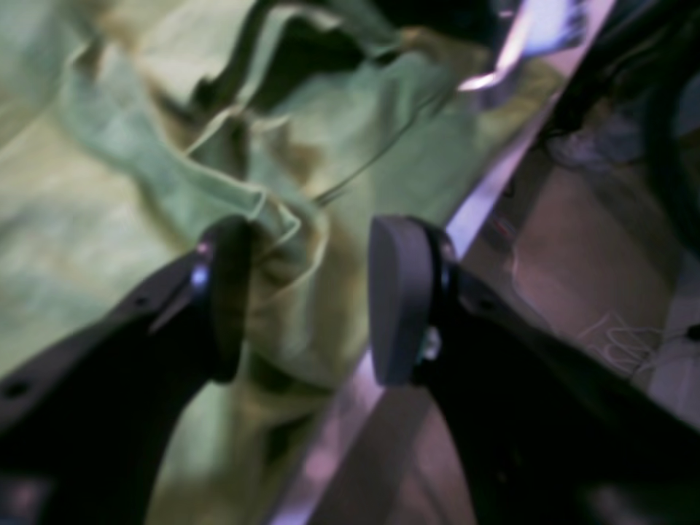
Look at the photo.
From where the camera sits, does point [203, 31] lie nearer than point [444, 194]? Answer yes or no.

Yes.

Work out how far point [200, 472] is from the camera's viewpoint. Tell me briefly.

The depth at point [200, 472] is 0.116 meters.

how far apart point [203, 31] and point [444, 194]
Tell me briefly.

Point [203, 31] and point [444, 194] are 0.123 meters apart.

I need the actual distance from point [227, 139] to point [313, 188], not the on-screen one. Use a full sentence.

The segment joining point [227, 139] and point [313, 188] has a length of 0.039 meters.

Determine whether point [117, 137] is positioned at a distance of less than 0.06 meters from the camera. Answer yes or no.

No.

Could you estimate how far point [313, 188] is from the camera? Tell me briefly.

Along the camera's viewing axis, point [313, 188] is 0.163 meters out.

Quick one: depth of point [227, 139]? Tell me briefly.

Point [227, 139] appears at a camera distance of 0.148 meters.

